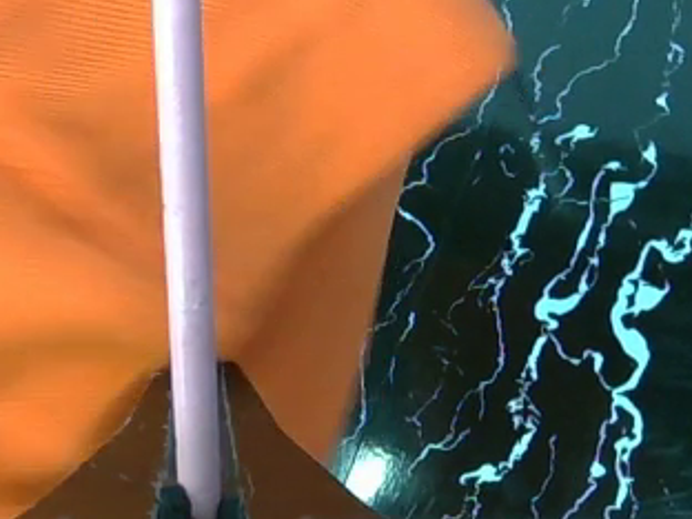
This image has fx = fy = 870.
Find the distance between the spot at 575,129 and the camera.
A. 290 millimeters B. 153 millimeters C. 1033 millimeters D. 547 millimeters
D
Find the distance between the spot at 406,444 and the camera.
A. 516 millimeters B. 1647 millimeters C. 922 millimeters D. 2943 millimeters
A
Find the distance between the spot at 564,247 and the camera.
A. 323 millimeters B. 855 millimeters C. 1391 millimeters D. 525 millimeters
D
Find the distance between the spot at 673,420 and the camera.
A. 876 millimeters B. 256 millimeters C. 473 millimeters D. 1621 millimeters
C
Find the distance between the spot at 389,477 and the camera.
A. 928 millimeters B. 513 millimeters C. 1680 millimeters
B
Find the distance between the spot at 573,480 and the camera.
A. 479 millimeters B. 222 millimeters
A
